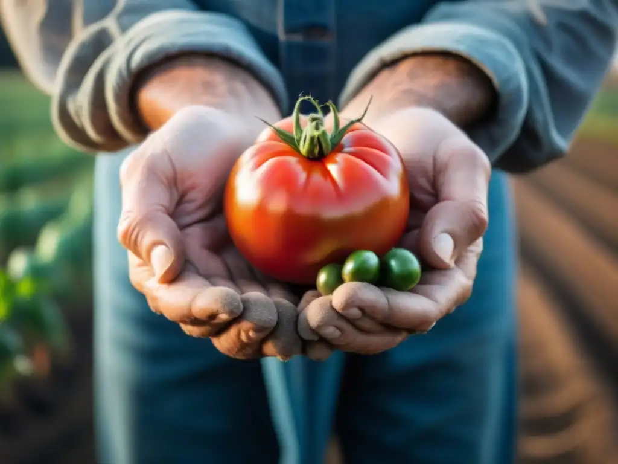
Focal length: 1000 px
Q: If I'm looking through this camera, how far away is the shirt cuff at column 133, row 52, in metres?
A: 0.579 m
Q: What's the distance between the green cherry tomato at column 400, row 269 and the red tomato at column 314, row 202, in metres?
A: 0.055 m
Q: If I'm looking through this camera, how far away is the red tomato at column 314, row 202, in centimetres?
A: 49.4 cm
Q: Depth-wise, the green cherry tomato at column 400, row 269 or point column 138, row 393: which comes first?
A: The green cherry tomato at column 400, row 269
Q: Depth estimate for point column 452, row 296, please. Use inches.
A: 19.5 in
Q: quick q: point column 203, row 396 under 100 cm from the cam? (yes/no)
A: Yes
